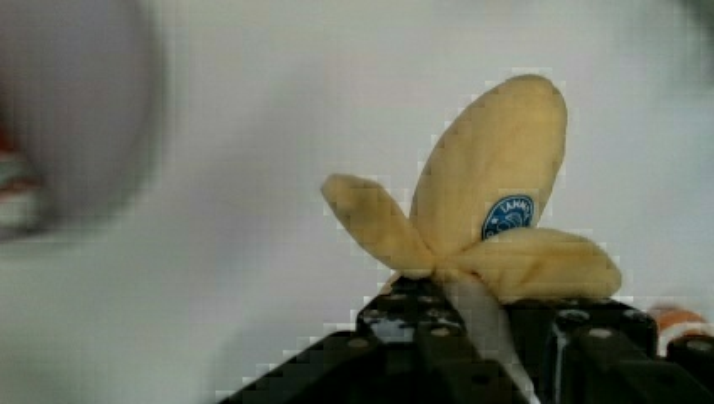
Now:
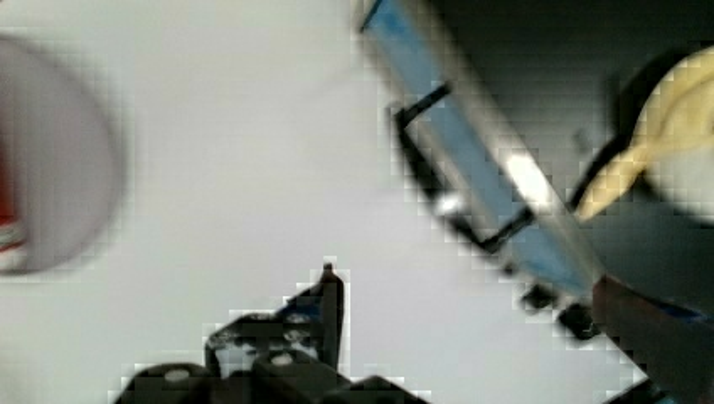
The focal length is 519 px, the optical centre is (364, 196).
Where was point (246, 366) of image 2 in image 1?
on the gripper
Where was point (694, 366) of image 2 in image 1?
on the gripper
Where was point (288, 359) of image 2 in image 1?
on the gripper
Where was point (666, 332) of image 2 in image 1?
on the gripper
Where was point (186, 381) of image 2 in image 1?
on the gripper
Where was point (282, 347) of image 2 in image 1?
on the gripper
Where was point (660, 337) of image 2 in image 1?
on the gripper
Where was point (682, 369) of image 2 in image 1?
on the gripper
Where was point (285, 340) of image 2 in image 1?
on the gripper
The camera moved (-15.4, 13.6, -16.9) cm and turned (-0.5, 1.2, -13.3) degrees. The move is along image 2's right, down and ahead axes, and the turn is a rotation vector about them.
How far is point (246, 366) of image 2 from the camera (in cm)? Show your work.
Match in image 1: it moves with the camera, so can't triangulate
Depth ≈ 10.5 cm
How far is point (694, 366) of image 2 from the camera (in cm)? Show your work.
Match in image 1: it moves with the camera, so can't triangulate
Depth ≈ 12.0 cm
